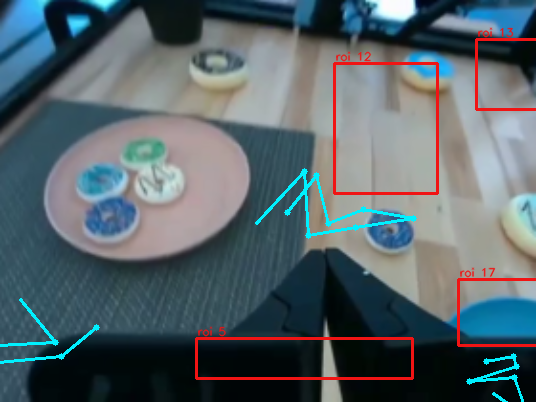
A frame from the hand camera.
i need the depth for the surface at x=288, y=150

17.8 inches

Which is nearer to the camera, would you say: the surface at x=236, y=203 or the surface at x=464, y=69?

The surface at x=236, y=203

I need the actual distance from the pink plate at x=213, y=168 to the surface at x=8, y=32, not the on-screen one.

109.6 inches

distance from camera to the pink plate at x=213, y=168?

16.3 inches

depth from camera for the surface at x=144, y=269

13.1 inches

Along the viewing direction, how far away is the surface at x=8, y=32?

96.0 inches

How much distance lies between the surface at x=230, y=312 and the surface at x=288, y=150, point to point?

8.7 inches

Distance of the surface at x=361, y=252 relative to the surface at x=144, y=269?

8.1 inches

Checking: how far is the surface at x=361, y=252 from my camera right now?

14.0 inches

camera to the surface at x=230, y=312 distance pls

12.1 inches

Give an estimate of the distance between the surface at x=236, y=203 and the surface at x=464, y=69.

20.1 inches

